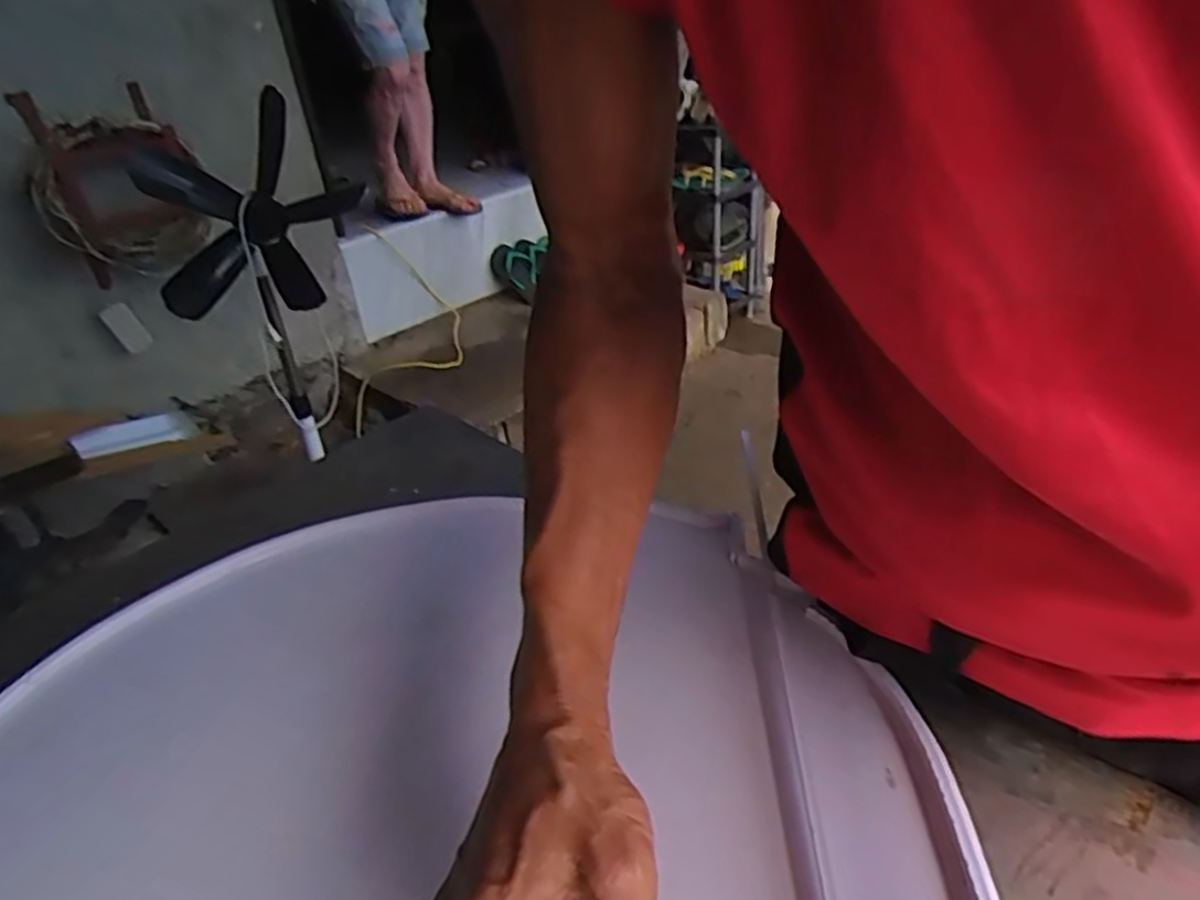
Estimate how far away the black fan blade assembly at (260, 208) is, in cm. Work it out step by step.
Edge pixels: (134, 185), (366, 185)
Real size: about 38.8 cm
Apparent size = 366 - 134 = 232 px
Focal length: about 770 px
Depth = focal length * real size / apparent size = 770 * 38.8 / 232 = 128.8 cm
